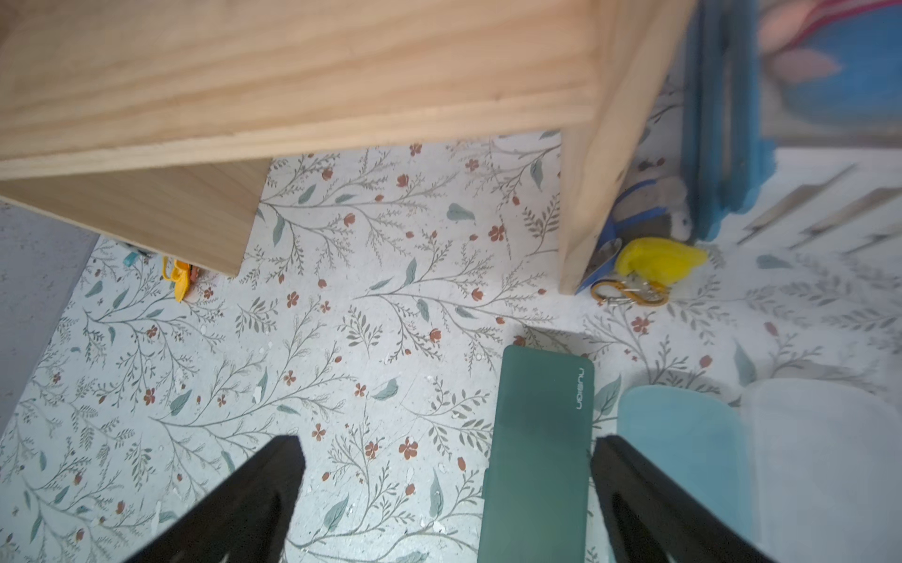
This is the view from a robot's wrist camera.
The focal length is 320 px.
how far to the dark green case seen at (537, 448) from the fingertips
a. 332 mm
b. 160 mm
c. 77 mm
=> b. 160 mm
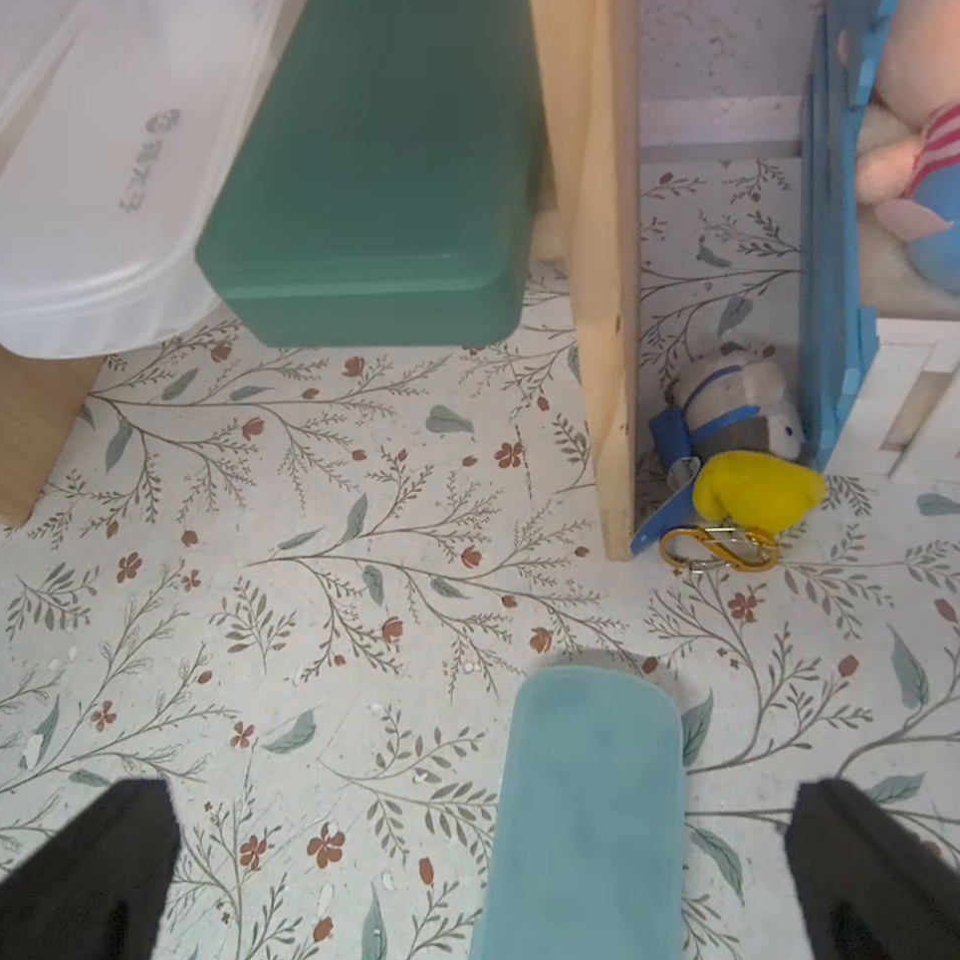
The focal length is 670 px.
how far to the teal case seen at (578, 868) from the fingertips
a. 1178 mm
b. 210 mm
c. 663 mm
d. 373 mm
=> b. 210 mm
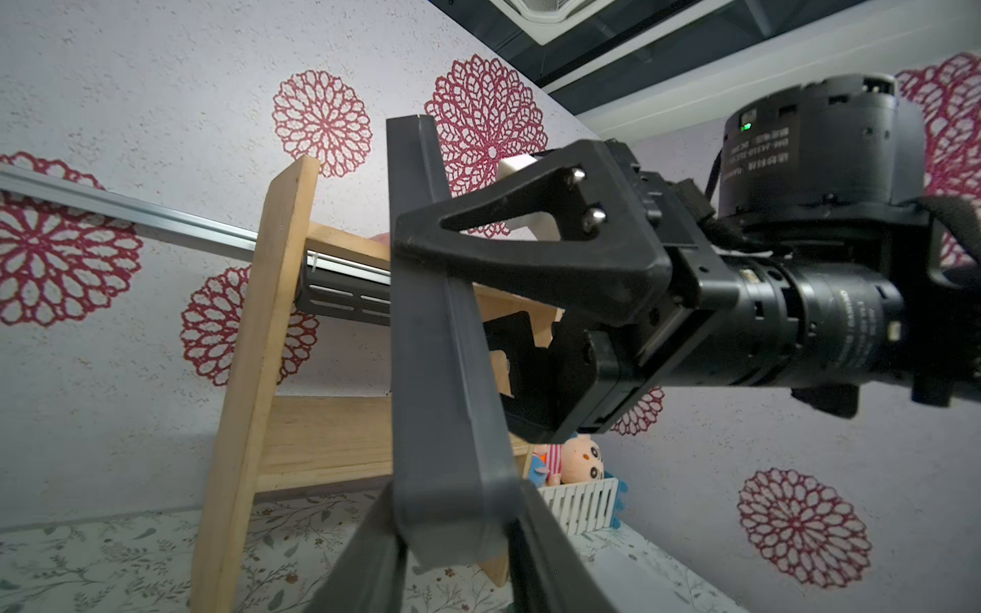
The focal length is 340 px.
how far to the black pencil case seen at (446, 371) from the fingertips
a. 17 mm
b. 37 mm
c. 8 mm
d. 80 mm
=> b. 37 mm
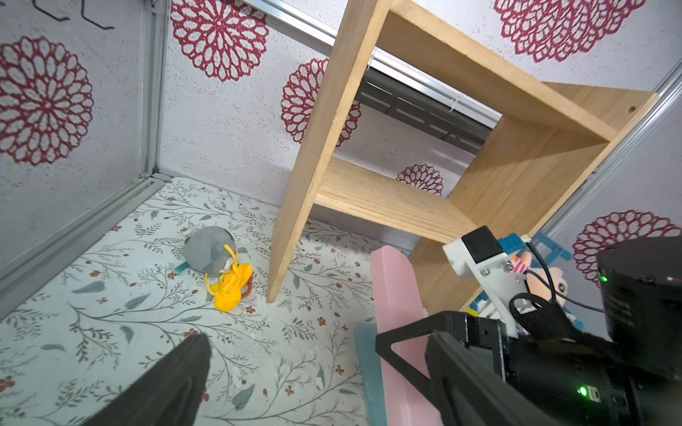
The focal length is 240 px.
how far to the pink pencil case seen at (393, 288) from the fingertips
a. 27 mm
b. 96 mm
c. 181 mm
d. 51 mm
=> c. 181 mm
